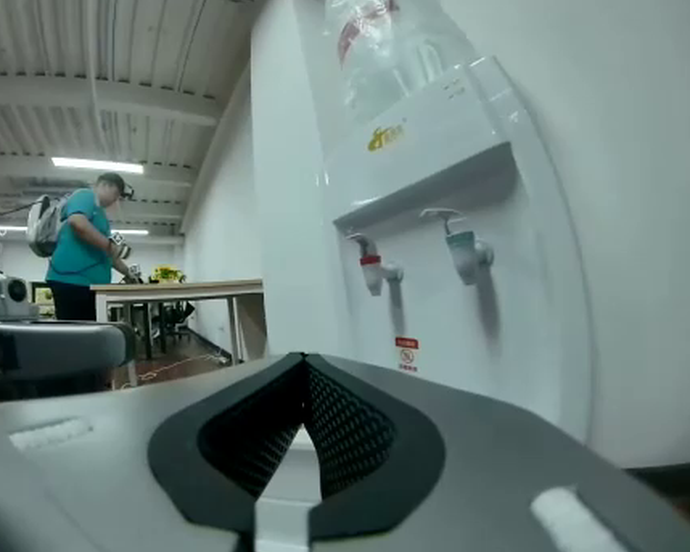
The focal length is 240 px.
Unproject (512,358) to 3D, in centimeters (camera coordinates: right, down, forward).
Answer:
(17.0, 8.7, 22.7)

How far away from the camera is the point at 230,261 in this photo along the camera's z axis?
2214 mm

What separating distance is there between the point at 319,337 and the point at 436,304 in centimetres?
52.9

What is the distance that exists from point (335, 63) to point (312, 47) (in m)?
0.124

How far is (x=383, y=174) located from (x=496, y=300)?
0.190m

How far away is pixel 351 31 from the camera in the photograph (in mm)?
317

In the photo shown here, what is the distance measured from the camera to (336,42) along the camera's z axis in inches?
14.62

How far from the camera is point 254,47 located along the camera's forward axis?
107.4cm

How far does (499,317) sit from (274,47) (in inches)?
57.86

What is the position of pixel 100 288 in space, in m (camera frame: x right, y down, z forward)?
(-1.132, 0.110, 0.814)

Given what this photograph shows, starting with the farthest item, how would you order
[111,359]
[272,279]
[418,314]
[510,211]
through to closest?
[272,279] → [418,314] → [510,211] → [111,359]

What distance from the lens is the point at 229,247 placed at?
2.221 metres

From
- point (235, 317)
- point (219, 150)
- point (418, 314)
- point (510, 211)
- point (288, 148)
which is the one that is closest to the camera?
point (510, 211)

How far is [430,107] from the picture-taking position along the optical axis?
223 millimetres

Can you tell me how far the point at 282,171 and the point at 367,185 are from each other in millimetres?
692

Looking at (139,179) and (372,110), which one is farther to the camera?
(139,179)

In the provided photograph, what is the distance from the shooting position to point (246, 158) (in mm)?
1826

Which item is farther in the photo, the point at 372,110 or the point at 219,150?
the point at 219,150

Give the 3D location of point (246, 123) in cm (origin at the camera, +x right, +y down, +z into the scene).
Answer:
(-86.8, -137.2, 179.5)

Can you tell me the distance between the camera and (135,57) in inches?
50.19

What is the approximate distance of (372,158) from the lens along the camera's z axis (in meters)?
0.291

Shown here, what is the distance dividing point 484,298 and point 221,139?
124.71 inches

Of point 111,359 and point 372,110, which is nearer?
point 111,359
